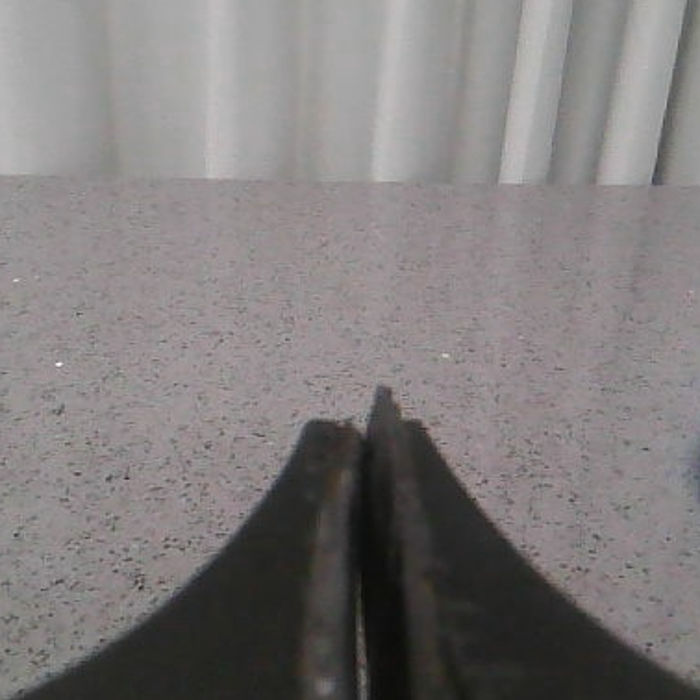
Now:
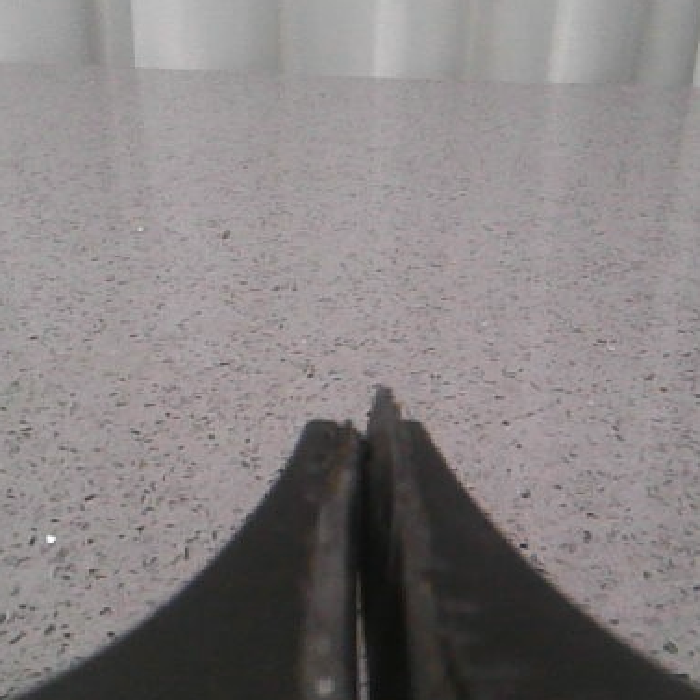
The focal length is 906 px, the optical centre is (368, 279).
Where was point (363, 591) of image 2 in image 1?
on the gripper
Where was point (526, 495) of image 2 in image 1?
out of view
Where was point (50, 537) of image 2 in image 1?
out of view
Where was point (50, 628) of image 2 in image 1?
out of view
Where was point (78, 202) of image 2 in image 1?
out of view
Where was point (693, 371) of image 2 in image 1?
hidden
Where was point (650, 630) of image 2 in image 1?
out of view
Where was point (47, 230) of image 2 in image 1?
out of view
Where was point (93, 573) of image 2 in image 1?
out of view
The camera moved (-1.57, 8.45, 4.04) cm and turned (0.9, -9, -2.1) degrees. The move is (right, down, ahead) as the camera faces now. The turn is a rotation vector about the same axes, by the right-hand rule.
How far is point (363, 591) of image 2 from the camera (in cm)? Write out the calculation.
Match in image 1: it moves with the camera, so can't triangulate
Depth ≈ 10.6 cm
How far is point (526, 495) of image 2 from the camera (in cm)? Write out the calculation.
Match in image 1: out of view, so can't triangulate
Depth ≈ 24.0 cm
